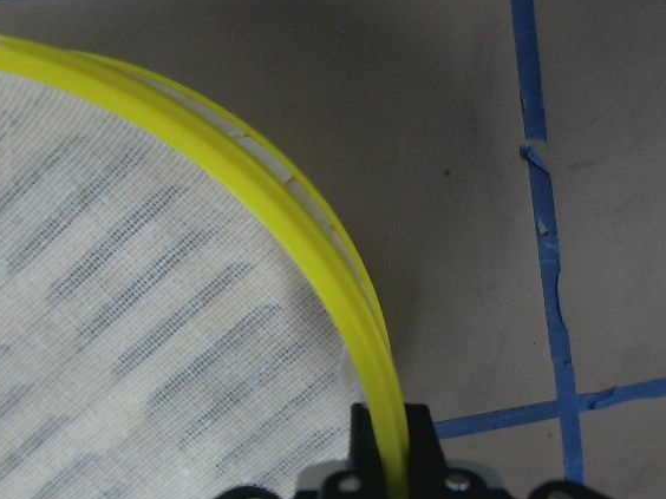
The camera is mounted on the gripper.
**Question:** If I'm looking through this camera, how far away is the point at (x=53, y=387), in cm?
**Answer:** 16.7

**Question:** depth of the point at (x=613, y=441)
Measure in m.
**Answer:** 0.278

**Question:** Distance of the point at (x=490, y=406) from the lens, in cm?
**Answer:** 27.3

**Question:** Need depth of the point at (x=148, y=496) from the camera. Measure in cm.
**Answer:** 17.4

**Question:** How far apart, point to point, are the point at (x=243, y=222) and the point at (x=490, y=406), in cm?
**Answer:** 18.4

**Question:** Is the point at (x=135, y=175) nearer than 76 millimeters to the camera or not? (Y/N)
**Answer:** N

